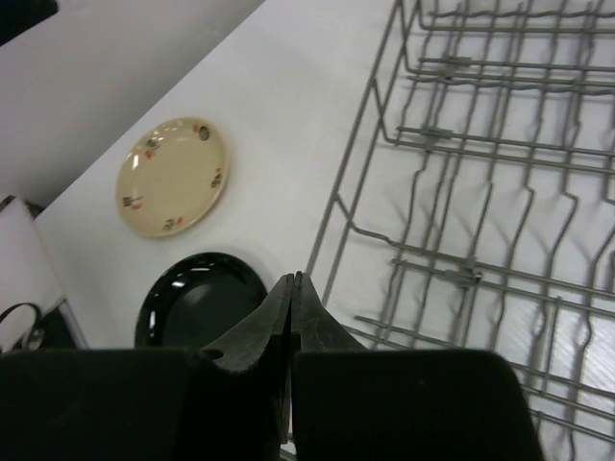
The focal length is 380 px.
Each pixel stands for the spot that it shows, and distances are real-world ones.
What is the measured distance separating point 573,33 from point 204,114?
1.304 ft

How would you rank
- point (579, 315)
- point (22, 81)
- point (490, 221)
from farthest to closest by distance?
point (22, 81), point (490, 221), point (579, 315)

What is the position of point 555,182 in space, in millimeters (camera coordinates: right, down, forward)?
(208, -42, 317)

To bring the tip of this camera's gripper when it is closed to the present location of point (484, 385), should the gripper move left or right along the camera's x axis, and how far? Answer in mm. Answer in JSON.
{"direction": "right", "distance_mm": 20}

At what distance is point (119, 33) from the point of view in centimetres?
44.1

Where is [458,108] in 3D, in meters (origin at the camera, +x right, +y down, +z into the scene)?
(0.145, -0.121, 0.365)

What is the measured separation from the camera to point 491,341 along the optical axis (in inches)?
11.62

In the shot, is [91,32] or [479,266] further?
[91,32]

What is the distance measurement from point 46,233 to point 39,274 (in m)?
0.06

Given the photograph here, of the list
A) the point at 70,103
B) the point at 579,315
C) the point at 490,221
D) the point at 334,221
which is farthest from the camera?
the point at 70,103

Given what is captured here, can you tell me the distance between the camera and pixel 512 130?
343mm

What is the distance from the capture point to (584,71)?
1.109 feet

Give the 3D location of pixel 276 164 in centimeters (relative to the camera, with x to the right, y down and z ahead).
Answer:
(-3.6, -7.4, 41.1)

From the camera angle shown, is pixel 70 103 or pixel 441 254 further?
pixel 70 103

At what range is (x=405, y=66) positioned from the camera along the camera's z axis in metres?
0.40

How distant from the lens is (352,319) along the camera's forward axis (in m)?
0.33

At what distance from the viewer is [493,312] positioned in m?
0.30

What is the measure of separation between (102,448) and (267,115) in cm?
43.7

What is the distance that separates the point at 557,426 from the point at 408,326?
0.12 metres

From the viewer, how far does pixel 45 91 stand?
43.4 cm

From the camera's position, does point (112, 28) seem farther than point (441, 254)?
Yes

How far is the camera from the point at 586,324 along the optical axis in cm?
28.0

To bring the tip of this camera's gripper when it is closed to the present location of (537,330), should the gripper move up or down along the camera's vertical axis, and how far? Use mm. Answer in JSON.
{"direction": "down", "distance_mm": 56}

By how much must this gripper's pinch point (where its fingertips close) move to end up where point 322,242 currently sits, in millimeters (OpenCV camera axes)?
(18, -10, 217)

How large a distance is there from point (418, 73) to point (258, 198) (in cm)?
21.2

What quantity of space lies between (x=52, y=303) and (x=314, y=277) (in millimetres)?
322

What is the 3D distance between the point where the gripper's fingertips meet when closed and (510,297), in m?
0.23
